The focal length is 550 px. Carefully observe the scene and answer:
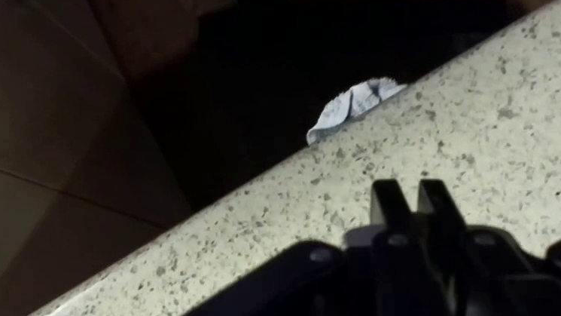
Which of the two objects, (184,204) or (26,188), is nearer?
(26,188)

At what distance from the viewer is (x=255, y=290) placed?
108mm

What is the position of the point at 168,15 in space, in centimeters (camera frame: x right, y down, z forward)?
(-27.0, -34.5, 136.7)

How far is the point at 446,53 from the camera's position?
3.837ft

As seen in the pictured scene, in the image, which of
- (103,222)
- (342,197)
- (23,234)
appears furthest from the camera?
(103,222)

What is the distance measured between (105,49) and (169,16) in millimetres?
180

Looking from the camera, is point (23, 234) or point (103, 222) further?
point (103, 222)

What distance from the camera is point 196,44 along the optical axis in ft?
4.359

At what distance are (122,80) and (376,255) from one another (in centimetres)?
123.5

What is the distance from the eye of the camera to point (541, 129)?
29.9 cm

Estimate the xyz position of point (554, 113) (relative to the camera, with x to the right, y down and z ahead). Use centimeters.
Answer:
(15.3, -2.5, 30.0)

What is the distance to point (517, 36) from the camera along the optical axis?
0.316 meters

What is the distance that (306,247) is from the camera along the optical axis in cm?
12.1

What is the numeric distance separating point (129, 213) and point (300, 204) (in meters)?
0.526

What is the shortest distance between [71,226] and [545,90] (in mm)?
481

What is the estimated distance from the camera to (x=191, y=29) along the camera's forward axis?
1.342 m

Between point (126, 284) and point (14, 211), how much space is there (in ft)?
0.781

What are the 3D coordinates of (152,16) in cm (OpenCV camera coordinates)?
(-31.0, -34.3, 137.7)

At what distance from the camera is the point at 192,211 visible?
1144 mm

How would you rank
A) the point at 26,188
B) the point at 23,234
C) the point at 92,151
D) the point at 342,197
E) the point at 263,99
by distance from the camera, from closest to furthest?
the point at 342,197
the point at 23,234
the point at 26,188
the point at 92,151
the point at 263,99

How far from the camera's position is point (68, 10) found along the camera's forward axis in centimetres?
113.3

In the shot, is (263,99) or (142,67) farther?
(142,67)

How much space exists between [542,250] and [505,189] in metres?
0.037
